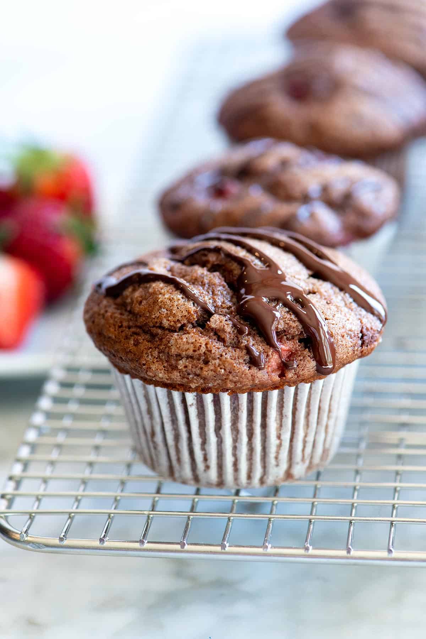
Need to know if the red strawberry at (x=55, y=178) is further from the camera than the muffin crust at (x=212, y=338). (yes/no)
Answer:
Yes.
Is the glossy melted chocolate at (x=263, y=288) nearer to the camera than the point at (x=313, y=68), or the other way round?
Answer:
The glossy melted chocolate at (x=263, y=288), by the look of it.
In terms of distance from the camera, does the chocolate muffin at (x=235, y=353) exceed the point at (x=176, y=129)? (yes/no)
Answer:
No.
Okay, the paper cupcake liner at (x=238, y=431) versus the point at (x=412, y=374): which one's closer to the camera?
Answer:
The nearer one is the paper cupcake liner at (x=238, y=431).
